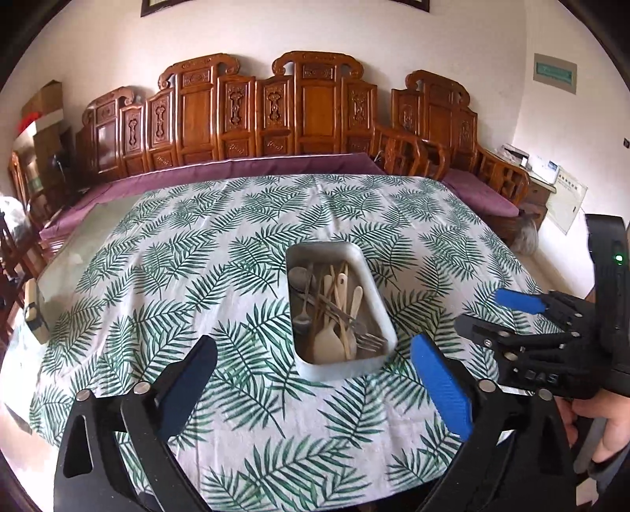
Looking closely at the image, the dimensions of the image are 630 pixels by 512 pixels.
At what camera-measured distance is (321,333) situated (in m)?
0.308

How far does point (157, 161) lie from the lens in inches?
45.41

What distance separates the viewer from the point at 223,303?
0.361 meters

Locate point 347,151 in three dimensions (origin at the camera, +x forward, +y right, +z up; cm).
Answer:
(130.6, 19.3, 69.0)

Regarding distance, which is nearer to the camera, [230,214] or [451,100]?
[230,214]

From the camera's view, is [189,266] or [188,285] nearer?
[188,285]

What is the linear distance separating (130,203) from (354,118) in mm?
1221

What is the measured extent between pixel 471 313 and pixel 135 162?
5.837 feet

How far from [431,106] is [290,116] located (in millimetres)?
908

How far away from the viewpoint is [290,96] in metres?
1.106

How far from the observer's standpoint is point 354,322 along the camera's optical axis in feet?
1.069

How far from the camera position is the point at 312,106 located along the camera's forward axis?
3.771 feet

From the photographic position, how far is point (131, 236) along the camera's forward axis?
0.486 meters

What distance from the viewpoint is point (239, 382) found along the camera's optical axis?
27.1 centimetres

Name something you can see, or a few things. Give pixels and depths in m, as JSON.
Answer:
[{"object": "purple cushion", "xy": [236, 169], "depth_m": 1.084}, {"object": "carved wooden bench", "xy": [276, 118], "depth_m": 1.164}, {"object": "grey rectangular tray", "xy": [374, 299], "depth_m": 0.333}, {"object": "leaf-print tablecloth", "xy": [197, 276], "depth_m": 0.401}]

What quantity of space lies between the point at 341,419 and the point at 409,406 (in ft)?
0.289

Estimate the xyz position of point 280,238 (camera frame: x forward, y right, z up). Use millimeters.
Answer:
(490, -70, 60)

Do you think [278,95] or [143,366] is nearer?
[143,366]
